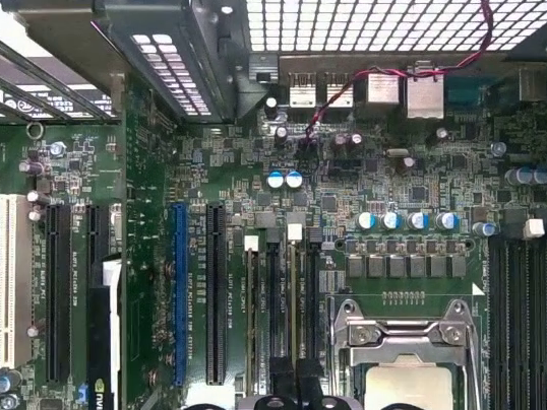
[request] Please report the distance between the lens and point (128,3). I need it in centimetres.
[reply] Around 10.2 cm
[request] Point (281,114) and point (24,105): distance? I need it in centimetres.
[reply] Around 12.0 cm
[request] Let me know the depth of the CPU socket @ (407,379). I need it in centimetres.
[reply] Around 19.6 cm
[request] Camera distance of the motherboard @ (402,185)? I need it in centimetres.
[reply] Around 20.9 cm
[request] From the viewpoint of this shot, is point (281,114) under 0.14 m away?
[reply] No
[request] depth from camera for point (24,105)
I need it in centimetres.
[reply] Around 18.3 cm
